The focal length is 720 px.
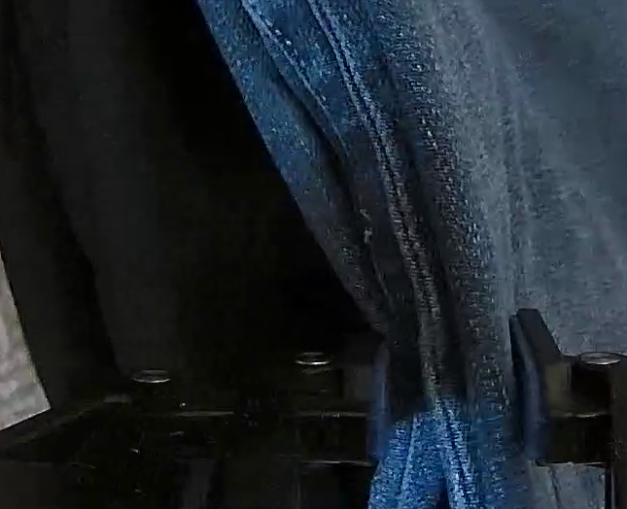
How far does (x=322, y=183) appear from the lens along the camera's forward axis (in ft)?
0.358

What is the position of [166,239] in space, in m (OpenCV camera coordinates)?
(-0.029, -0.002, 0.143)

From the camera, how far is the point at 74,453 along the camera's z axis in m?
0.081

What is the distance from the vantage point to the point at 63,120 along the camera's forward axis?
141 millimetres

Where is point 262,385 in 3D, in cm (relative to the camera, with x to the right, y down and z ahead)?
(-0.7, 1.8, 9.7)

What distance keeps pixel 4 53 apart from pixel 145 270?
6.1 centimetres

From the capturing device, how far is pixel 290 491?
7.3 cm

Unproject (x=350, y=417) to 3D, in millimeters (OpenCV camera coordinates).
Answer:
(4, 22, 95)

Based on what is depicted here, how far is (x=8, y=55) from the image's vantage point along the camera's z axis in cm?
15.0

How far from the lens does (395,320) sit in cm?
10.8

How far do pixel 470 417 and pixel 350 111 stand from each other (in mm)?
50

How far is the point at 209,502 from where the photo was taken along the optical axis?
0.072 metres

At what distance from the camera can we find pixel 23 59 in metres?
0.147

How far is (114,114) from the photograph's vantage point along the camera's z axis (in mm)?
141
